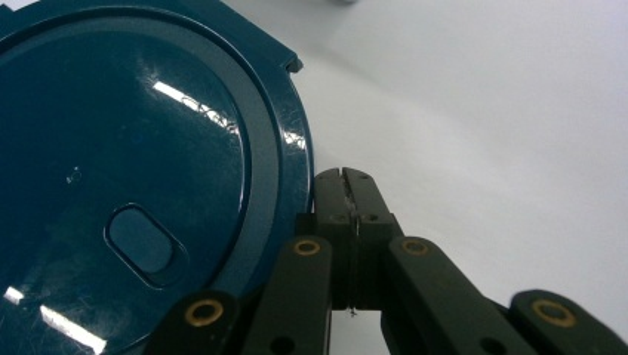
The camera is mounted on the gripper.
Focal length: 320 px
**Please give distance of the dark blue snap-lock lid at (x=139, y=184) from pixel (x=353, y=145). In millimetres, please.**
104 mm

